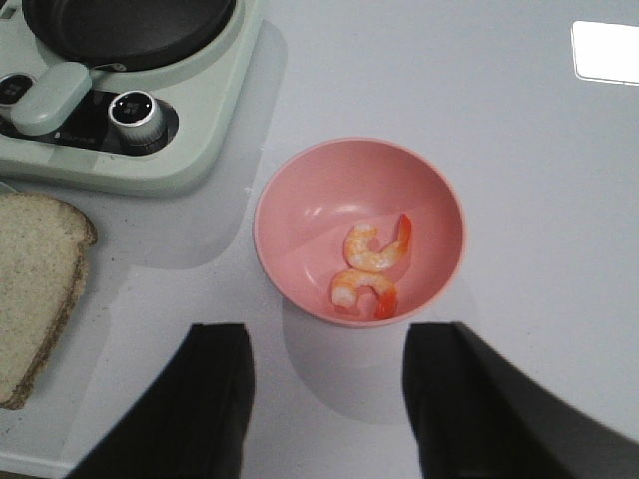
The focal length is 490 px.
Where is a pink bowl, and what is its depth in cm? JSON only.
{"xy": [344, 182], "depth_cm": 35.6}
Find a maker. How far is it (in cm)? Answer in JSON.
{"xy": [121, 89], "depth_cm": 36.6}
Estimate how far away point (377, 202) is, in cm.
36.1
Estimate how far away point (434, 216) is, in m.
0.337
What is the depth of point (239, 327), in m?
0.107
